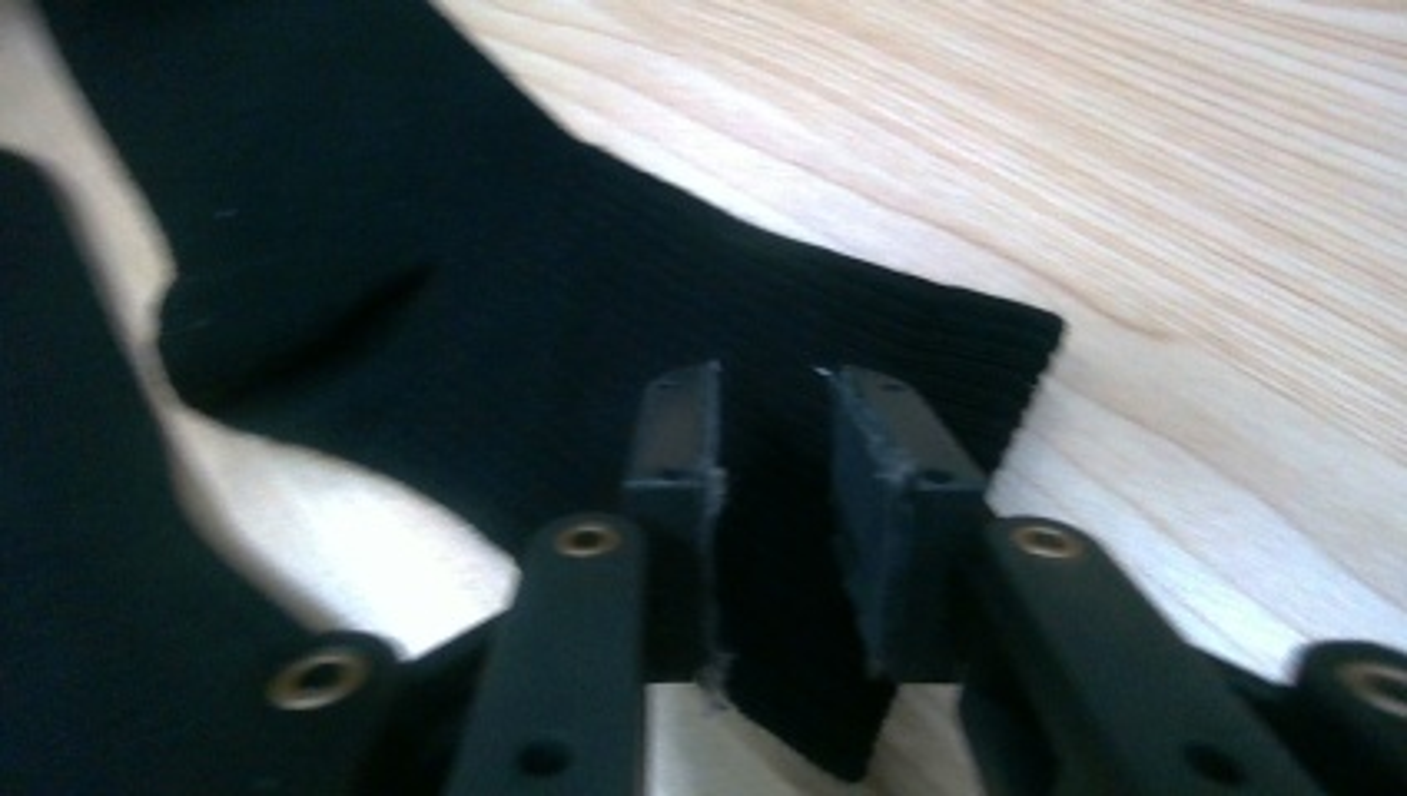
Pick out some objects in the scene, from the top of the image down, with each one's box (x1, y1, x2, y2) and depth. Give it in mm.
- black sock: [43, 0, 1059, 779]; 142 mm
- black sock: [0, 153, 392, 796]; 113 mm

